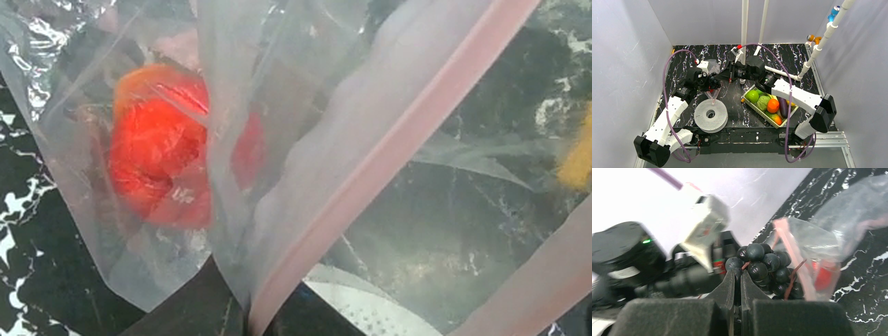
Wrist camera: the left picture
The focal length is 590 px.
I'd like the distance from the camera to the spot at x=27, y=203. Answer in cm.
I'd say 31.2cm.
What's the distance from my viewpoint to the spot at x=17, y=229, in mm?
311mm from the camera.
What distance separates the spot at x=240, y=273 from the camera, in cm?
Roughly 10.8cm from the viewpoint.
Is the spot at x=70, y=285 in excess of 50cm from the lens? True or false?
false
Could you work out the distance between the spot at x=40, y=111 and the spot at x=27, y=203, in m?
They're about 0.050m apart.
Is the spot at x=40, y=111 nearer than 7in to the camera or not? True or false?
false
